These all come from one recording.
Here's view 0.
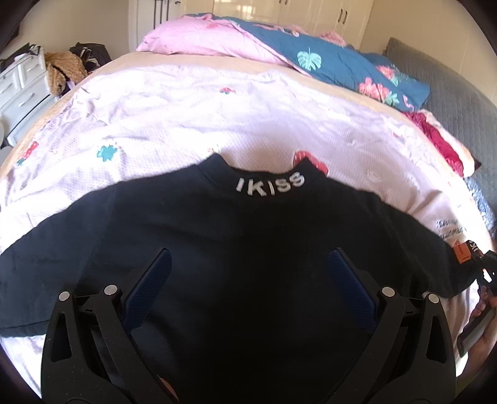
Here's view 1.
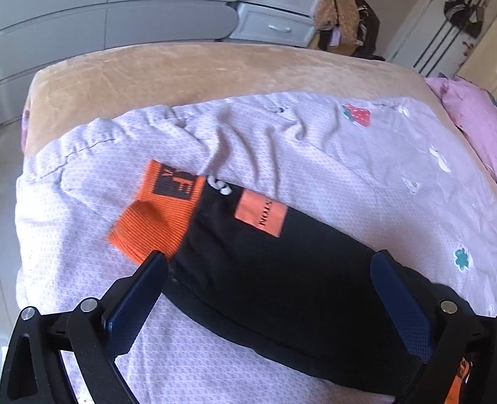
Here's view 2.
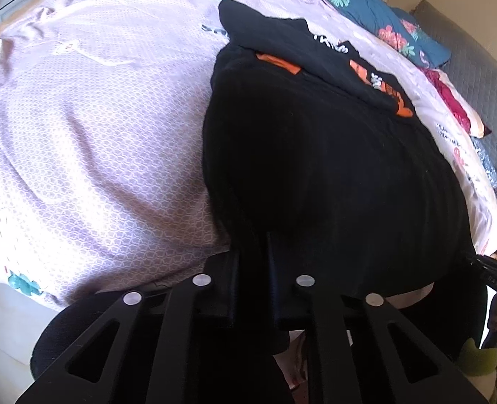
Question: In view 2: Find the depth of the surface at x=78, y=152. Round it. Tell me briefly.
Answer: Depth: 0.11 m.

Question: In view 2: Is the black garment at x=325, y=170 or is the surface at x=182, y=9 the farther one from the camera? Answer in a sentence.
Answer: The surface at x=182, y=9 is farther.

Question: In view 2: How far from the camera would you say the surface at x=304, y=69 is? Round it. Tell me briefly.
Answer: Around 0.23 m.

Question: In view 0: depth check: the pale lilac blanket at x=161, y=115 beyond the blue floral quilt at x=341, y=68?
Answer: No.

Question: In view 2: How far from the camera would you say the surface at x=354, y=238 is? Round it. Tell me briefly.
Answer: About 0.15 m from the camera.

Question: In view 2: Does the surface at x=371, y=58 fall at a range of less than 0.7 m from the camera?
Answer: Yes.

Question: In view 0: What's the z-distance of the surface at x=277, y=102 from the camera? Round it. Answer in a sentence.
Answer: It's 0.41 m away.

